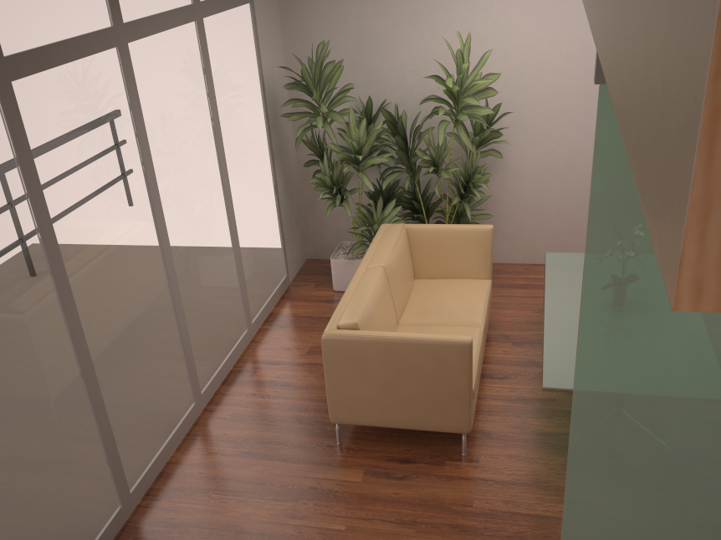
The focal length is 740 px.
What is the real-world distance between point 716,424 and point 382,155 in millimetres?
4531

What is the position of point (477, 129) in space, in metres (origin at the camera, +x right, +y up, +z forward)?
(0.93, 1.11, 6.04)

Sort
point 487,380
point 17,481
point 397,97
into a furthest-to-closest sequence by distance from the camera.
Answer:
1. point 397,97
2. point 487,380
3. point 17,481

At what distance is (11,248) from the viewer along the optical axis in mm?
3139

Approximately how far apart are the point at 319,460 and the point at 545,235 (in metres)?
3.30

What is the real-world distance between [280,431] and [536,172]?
10.7 ft

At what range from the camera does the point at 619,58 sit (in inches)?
36.7

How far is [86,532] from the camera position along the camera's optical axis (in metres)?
3.66

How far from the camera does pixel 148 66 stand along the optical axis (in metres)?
4.28

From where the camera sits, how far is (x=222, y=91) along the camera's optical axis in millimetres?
5286

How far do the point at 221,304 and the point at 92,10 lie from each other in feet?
7.23

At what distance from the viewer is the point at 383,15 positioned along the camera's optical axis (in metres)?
6.23

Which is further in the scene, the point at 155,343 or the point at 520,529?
the point at 155,343

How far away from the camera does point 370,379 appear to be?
4.30 metres

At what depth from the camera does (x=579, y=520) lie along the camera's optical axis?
185cm

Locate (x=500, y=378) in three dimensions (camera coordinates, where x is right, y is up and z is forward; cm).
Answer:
(98, -76, 513)

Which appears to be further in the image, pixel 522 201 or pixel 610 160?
pixel 522 201

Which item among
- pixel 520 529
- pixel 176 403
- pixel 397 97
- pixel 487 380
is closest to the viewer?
pixel 520 529

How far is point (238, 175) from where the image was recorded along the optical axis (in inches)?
220

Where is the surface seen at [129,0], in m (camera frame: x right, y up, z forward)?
(-1.24, 1.44, 4.08)

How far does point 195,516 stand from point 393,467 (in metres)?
1.19

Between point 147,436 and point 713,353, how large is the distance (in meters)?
3.45

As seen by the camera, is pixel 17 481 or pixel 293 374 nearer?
pixel 17 481
